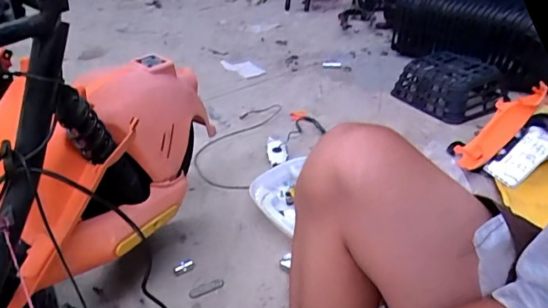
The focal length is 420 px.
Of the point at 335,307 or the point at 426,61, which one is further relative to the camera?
the point at 426,61

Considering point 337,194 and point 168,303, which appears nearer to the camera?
point 337,194

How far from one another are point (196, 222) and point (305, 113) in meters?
0.67

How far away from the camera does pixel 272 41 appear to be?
95.22 inches

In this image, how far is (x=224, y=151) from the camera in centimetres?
132.0

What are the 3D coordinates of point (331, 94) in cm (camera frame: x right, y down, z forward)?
(22.5, -23.4, 167.1)

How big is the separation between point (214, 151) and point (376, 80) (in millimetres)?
778

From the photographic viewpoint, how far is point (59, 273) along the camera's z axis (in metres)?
0.59

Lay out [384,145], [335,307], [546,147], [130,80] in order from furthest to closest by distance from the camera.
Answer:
1. [546,147]
2. [130,80]
3. [335,307]
4. [384,145]

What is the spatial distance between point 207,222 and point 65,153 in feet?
1.67

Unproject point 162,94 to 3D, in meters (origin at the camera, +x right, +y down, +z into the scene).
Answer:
(-0.196, -0.105, 0.730)

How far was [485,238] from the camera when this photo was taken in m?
0.36

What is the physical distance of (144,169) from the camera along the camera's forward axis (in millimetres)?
681

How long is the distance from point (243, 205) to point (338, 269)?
67.0 cm

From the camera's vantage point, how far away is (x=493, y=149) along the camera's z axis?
41.04 inches

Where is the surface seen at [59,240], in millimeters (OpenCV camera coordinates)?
(-291, 117, 555)

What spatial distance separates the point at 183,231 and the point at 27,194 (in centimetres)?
53.0

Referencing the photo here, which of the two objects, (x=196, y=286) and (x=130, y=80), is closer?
(x=130, y=80)

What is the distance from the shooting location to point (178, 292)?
812 millimetres

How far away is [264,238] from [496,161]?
2.002ft

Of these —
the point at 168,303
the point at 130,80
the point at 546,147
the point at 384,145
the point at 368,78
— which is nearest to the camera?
the point at 384,145

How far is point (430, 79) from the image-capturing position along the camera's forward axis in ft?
4.74

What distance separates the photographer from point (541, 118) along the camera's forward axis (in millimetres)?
1059
